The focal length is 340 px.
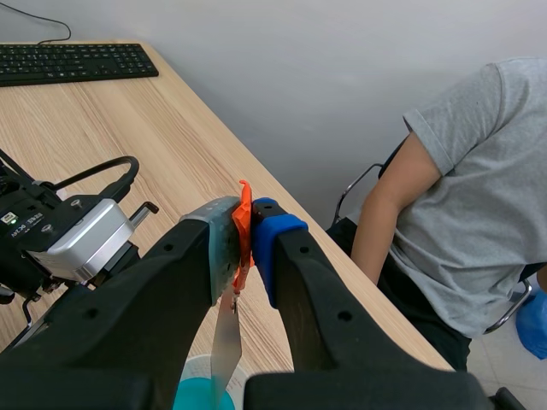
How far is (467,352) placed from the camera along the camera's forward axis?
2.400 feet

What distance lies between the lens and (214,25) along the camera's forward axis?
2.583ft

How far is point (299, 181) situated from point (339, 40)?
0.462m

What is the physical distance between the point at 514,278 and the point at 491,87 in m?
0.460

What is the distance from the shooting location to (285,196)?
61.6 cm

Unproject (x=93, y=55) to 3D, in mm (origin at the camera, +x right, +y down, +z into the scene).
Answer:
(-388, -309, 693)

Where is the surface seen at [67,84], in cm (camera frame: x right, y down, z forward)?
(-40.7, -22.9, 63.5)

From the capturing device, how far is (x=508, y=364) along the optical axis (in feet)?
4.796

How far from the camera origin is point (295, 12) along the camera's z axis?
759 mm

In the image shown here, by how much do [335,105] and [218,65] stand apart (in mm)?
329

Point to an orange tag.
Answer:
[245, 210]

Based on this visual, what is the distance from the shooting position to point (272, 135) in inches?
39.41

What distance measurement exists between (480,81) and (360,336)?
0.686 metres

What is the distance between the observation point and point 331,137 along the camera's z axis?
99.3 cm

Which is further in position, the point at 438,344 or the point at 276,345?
the point at 438,344

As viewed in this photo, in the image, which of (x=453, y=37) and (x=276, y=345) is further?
(x=453, y=37)

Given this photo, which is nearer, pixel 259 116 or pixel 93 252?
pixel 93 252

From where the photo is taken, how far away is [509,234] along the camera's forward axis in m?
0.671
